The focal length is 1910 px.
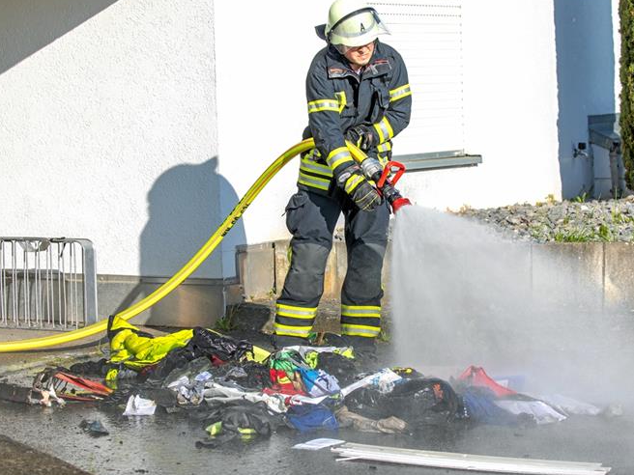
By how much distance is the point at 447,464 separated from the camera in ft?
26.7

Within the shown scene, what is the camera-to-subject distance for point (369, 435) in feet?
29.9

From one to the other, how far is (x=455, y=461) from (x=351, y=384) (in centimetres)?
191

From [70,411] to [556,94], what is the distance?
10.2 meters

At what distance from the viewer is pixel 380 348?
1249cm

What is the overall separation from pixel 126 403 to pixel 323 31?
2.65 m

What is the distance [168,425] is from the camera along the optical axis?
9.63 metres

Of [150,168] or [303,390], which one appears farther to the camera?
[150,168]

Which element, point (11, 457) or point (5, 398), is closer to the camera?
point (11, 457)

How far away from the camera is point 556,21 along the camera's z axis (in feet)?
65.3

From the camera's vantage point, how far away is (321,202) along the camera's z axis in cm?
1152

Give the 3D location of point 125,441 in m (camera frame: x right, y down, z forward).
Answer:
(-0.92, 0.98, 9.15)

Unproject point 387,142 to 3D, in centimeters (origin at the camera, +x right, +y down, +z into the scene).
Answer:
(43, -58, 1165)

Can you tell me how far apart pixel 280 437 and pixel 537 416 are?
1265mm

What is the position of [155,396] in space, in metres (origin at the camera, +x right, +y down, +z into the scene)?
(-0.86, 0.84, 10.13)

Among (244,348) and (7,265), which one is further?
(7,265)

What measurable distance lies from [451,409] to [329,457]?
3.54ft

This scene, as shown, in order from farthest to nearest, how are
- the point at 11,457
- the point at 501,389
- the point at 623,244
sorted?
the point at 623,244 → the point at 501,389 → the point at 11,457

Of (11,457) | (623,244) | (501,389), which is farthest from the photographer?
(623,244)

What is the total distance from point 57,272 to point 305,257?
4.32 meters

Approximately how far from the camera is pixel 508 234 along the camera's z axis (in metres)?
15.4

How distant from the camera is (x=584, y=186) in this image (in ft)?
67.5

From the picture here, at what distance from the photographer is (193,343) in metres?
10.9
